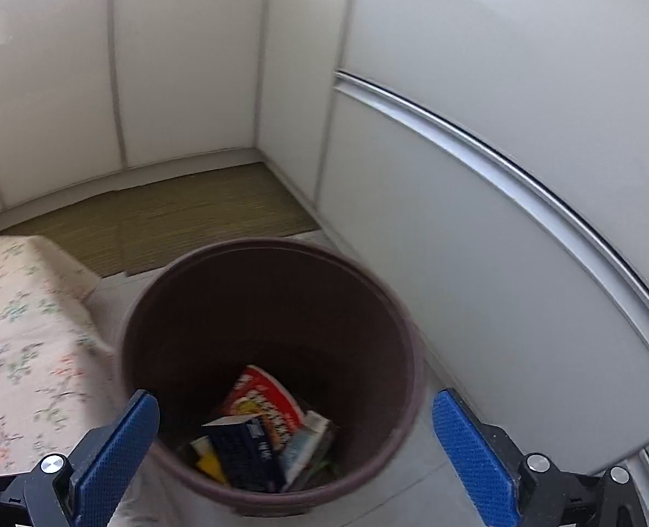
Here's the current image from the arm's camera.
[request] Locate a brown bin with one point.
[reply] (270, 271)
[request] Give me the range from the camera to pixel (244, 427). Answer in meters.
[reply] 0.34
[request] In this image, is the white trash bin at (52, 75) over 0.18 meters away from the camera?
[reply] not visible
